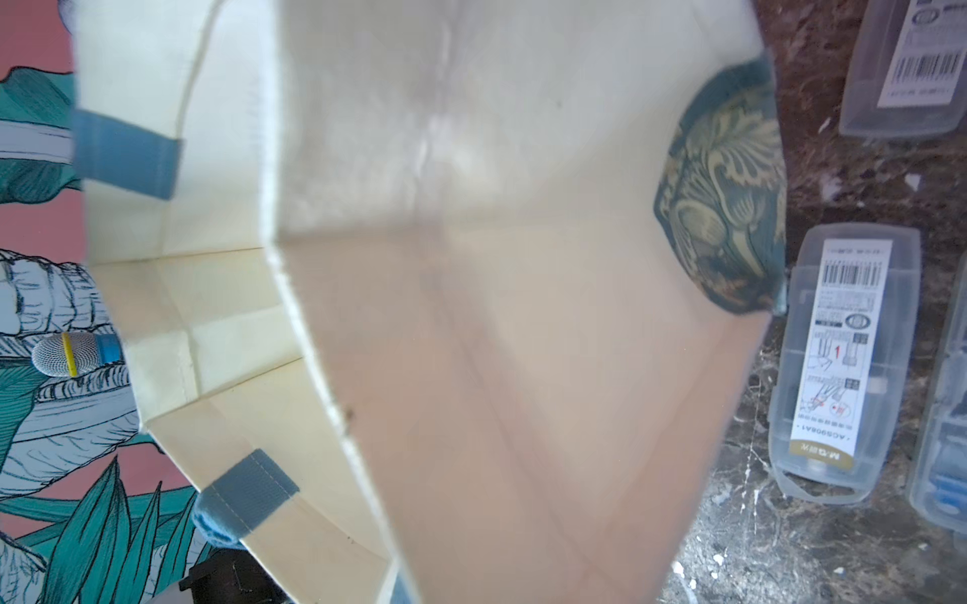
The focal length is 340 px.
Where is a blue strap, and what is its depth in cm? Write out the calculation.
Location: (126, 156)
Opposite edges: (113, 185), (130, 124)
Size in the image = sqrt((130 - 113)^2 + (185 - 124)^2) = 63 px
Physical size: about 2.4 cm
Distance from the camera = focal length * physical size / size in the image = 340 * 2.4 / 63 = 13.0 cm
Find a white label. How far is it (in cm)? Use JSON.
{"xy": [854, 265], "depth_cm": 17.5}
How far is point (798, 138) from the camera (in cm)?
20.4
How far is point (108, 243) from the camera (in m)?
0.182
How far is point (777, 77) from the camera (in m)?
0.210
